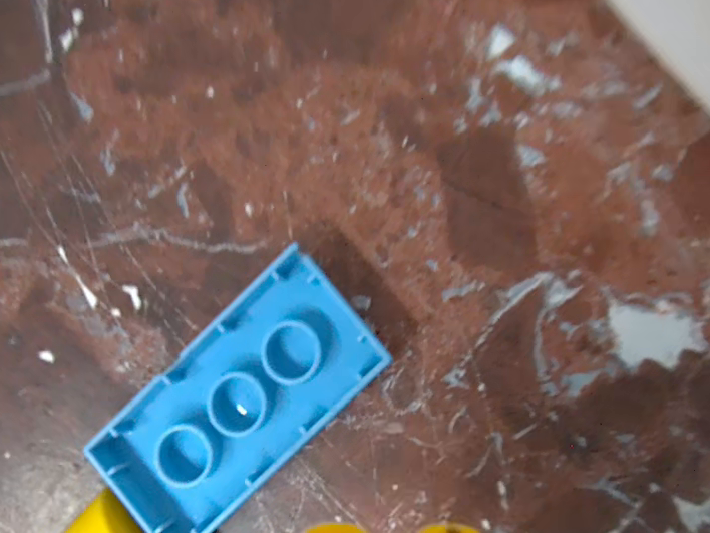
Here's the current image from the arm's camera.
1. Estimate how far the spot at pixel (267, 488) lies from the spot at pixel (224, 443) in the physical scene.
1.6 cm
2. Depth of the spot at pixel (224, 443) from the viewer?
15.0 cm
3. Report the depth value at the spot at pixel (290, 230).
16.2 cm
4. What distance is the spot at pixel (450, 181) from the camera at?
15.9 cm
5. Less than 7.8 cm between the lens and the spot at pixel (528, 221)? (Y/N)
N
6. Let me know the depth of the spot at pixel (267, 488).
15.6 cm
7. please estimate depth for the spot at pixel (441, 257)
15.7 cm
